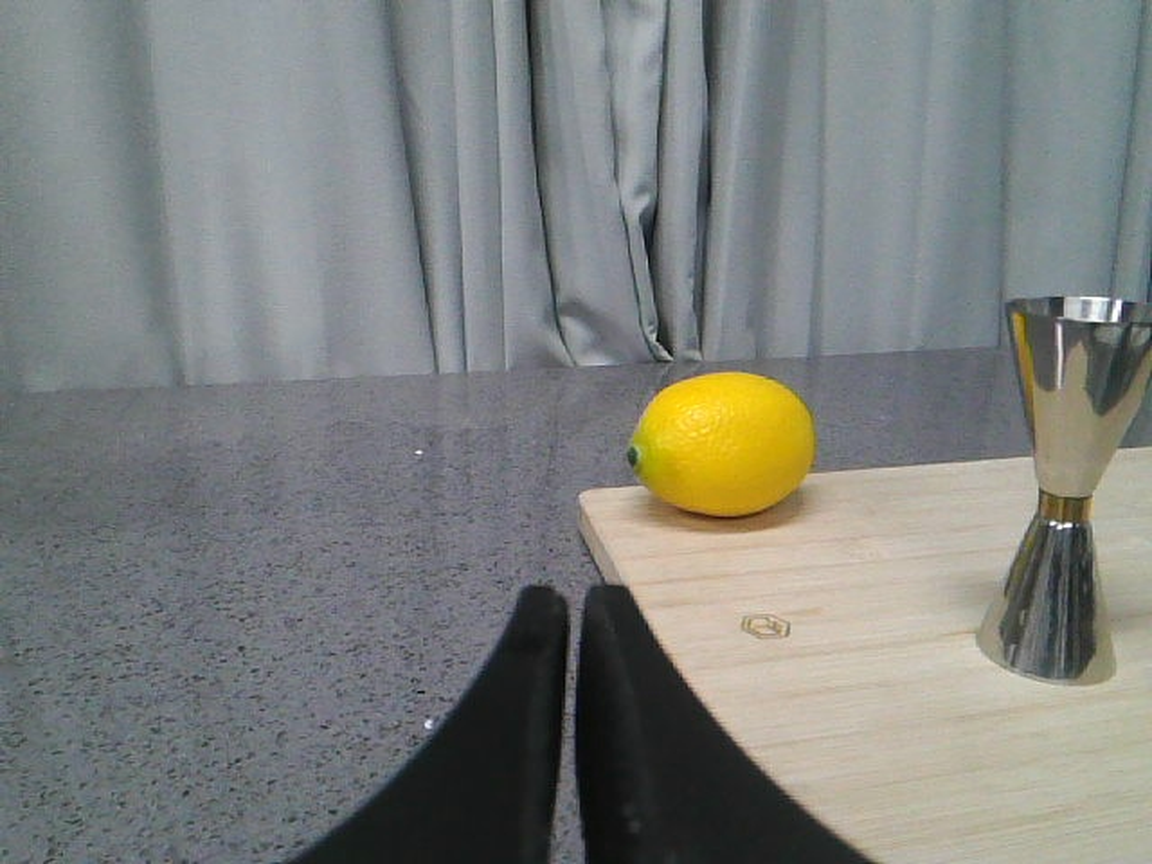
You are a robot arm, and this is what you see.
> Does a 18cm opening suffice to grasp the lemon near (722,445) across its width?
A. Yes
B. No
A
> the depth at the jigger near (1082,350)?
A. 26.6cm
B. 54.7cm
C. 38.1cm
A
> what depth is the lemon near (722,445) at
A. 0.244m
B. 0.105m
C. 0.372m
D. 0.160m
C
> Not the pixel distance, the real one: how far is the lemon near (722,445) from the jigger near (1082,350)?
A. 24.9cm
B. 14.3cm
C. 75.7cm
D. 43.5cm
B
